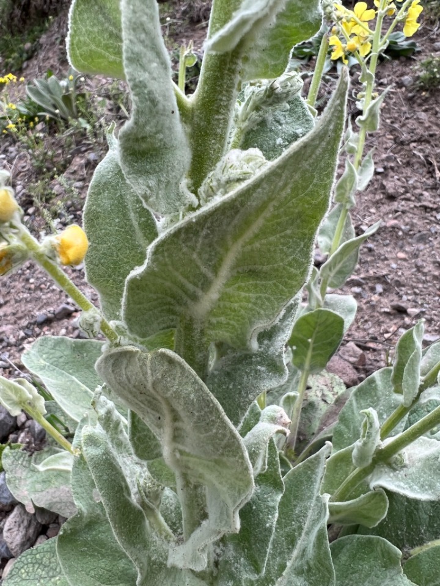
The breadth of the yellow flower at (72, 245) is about 1.5 centimeters.
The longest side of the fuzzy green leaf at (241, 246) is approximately 15.8 centimeters.
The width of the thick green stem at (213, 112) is 1.9 centimeters.
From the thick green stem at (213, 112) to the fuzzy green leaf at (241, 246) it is 6.9 centimeters.
